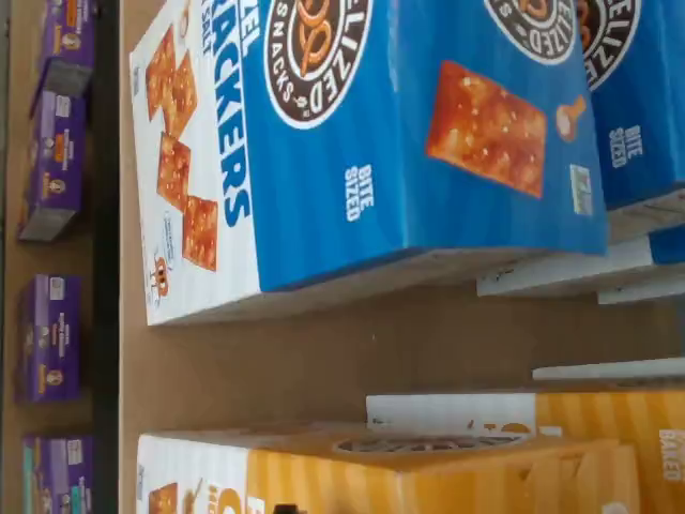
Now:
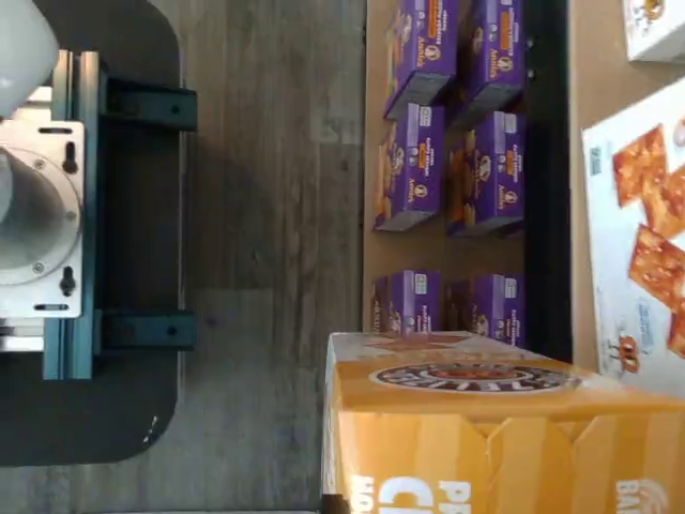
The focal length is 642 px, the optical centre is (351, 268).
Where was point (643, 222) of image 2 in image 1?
[163, 129]
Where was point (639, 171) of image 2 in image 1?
[160, 78]
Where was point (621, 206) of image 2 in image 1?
[151, 119]
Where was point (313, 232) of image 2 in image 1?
out of view
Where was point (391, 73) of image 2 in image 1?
[33, 68]
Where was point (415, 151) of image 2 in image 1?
[49, 145]
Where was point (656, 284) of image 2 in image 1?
[173, 191]
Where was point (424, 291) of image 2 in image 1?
[59, 300]
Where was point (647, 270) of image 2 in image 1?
[167, 179]
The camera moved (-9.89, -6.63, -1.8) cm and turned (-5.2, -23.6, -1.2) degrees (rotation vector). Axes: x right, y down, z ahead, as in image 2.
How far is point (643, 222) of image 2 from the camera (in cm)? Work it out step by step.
In image 1: (163, 129)
Lens distortion: small
With the camera's turn undone = (163, 129) rotated by (5.2, 23.6, 1.2) degrees = (435, 70)
Disparity in x = 435 − 643 = -208 px
Pixels from centre = 435 − 351 = 84 px
Depth = (focal length × move right − pixels from centre × move ahead) / disparity = (642 × (-9.89) − 84 × (-1.8)) / (-208) = (-6349.38 − (-151.2)) / (-208) = -6198.18 / (-208) = 29.8 cm
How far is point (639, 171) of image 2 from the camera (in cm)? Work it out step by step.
In image 1: (160, 78)
Lens distortion: small
With the camera's turn undone = (160, 78) rotated by (5.2, 23.6, 1.2) degrees = (433, 19)
Disparity in x = 433 − 639 = -206 px
Pixels from centre = 433 − 351 = 82 px
Depth = (focal length × move right − pixels from centre × move ahead) / disparity = (642 × (-9.89) − 82 × (-1.8)) / (-206) = (-6349.38 − (-147.6)) / (-206) = -6201.78 / (-206) = 30.1 cm
